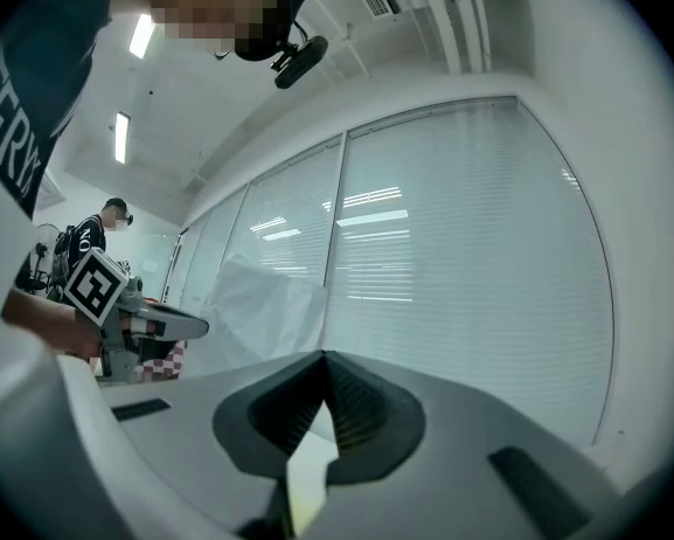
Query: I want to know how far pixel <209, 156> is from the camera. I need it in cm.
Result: Looks like 201.7 cm.
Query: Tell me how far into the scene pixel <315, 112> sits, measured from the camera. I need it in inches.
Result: Its depth is about 48.0 in.
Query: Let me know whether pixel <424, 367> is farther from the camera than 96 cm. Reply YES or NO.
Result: NO.
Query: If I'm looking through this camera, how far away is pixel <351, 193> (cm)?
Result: Close to 80.7 cm.
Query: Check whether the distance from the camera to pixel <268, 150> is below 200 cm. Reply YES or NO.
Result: YES.
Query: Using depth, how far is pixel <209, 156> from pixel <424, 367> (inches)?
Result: approx 133.2 in
